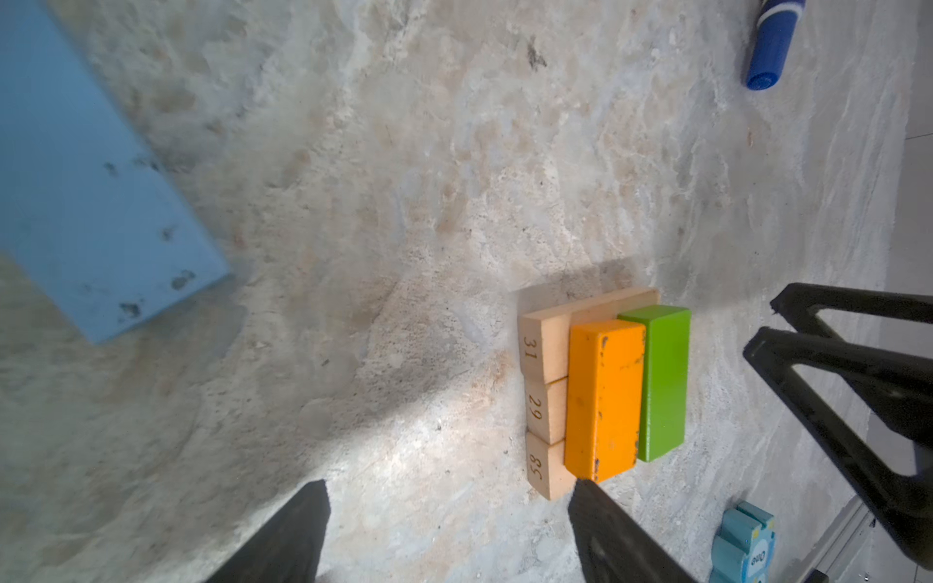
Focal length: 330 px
<question>Would the tool's pointing direction hit within 0.05 meters of the blue block near (102, 231)?</question>
<answer>no</answer>
<question>In the wrist image, what vertical offset does the yellow block near (607, 345) have from the end effector's pointing axis?</question>
<answer>0.022 meters up</answer>
<question>Distance from the jaw tips to the yellow block near (607, 345) along the approach axis?</question>
<answer>~0.042 meters</answer>
<question>Still short of the green bar after the jaws advance 0.03 meters straight ahead?</question>
<answer>yes</answer>
<question>Does the end effector need a leftward or rightward shift to align with the yellow block near (607, 345)?</question>
<answer>right</answer>
<question>Gripper vs the green bar in the camera picture: move up or move down to point straight at it?</question>
<answer>up</answer>
<question>how much do we shift the wrist sideways to center the fingers on the green bar</question>
<answer>0.092 meters right</answer>
